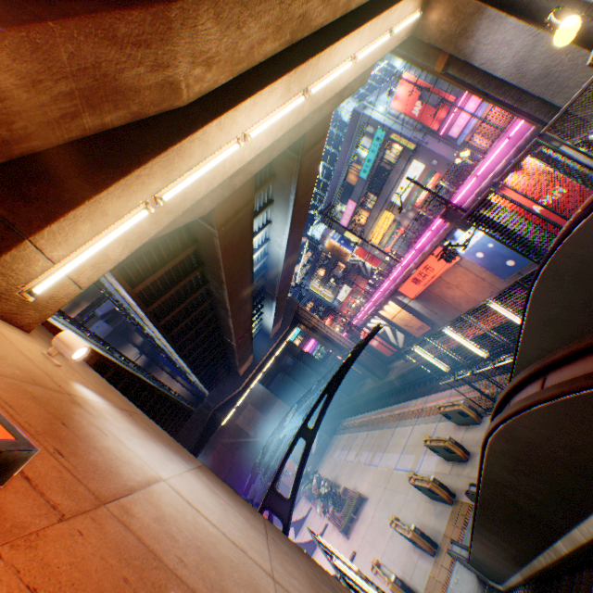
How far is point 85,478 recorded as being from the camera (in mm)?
2008

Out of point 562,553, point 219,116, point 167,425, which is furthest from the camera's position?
point 167,425

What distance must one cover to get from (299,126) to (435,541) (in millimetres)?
16739

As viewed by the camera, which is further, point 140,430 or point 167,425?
point 167,425

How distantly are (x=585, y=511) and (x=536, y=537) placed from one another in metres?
1.79

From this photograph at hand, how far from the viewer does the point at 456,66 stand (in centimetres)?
1163

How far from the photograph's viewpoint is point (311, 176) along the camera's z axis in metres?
15.6

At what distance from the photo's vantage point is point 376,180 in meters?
33.4

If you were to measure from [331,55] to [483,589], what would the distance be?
53.2ft

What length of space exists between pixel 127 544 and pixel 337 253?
49.5 m

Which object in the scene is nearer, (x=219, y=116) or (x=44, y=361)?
(x=44, y=361)

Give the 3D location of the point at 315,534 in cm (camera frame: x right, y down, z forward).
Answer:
(68, 852, 1063)

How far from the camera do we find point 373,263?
47.6 meters

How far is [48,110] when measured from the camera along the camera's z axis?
14.1 ft

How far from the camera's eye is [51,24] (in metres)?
3.69

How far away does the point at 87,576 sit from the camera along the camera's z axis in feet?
4.20

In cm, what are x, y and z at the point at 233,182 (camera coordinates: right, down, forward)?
(-176, -319, 834)

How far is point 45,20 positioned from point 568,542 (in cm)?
859

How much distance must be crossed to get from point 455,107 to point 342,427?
36.6m

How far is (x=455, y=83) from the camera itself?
40.4ft

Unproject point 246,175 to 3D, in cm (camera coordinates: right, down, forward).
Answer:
(-145, -354, 869)

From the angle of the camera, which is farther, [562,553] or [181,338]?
[181,338]

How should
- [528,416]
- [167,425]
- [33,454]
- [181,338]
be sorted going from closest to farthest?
1. [33,454]
2. [528,416]
3. [181,338]
4. [167,425]
